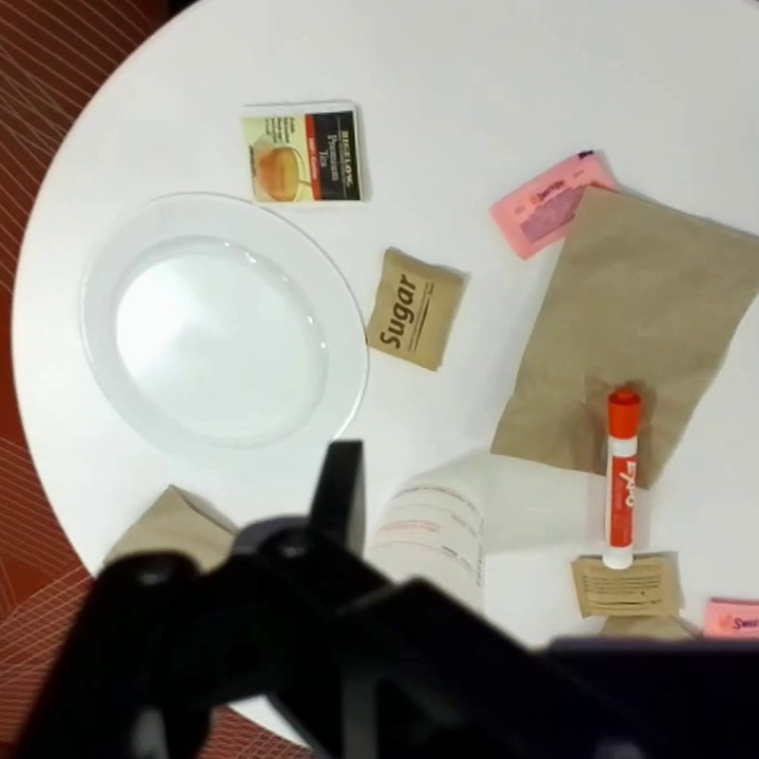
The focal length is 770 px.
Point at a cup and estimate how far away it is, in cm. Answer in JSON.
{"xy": [435, 522], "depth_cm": 44.6}
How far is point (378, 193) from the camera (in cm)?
42.3
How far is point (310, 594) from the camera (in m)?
0.103
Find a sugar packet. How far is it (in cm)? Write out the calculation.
Location: (416, 309)
Endpoints: (397, 356), (427, 264)
Size in pixels = √((427 − 397)² + (356 − 264)²) = 97 px
Real size ≈ 5.9 cm
Depth = focal length × real size ÷ size in pixels = 770 × 5.9 ÷ 97 = 46.8 cm
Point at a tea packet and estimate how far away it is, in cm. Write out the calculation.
Location: (304, 153)
Endpoints: (249, 157), (360, 151)
Size in pixels = √((360 − 249)² + (157 − 151)²) = 111 px
Real size ≈ 6.3 cm
Depth = focal length × real size ÷ size in pixels = 770 × 6.3 ÷ 111 = 43.7 cm
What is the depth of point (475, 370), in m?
0.460
